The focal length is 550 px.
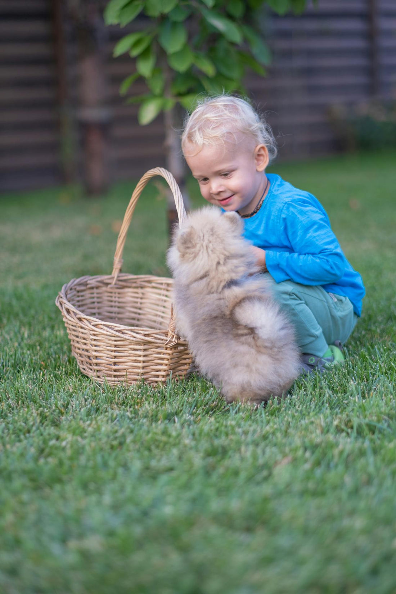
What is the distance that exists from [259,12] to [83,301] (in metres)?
2.42

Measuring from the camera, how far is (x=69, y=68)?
7.70 metres

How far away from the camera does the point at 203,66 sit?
2674 mm

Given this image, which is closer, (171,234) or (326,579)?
(326,579)

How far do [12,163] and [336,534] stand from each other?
7616 millimetres

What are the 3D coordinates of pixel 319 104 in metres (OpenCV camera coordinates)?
(2.17, -3.44, 9.78)

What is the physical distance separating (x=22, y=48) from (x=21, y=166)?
1.58 metres

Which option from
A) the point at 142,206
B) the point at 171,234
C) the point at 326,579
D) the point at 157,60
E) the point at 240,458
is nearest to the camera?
the point at 326,579

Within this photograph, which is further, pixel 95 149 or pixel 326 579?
pixel 95 149

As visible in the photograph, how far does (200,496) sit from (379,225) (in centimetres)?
402

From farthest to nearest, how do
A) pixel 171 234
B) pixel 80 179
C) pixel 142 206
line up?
pixel 80 179 > pixel 142 206 > pixel 171 234

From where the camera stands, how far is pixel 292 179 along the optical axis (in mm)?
7461

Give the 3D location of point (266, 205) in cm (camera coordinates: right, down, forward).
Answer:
(28, -38, 229)

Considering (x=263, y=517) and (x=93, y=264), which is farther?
(x=93, y=264)

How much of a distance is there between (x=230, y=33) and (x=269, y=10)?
599 cm

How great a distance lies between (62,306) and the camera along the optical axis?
2.24 m

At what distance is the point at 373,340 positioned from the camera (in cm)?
245

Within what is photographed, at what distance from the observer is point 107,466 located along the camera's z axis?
58.6 inches

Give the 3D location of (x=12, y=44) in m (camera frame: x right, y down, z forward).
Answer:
(-2.53, -3.45, 7.47)

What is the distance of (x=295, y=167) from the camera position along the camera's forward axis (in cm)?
889

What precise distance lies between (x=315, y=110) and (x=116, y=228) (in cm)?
605

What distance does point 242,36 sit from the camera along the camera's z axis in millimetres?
3004

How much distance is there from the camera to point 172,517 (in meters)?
1.23
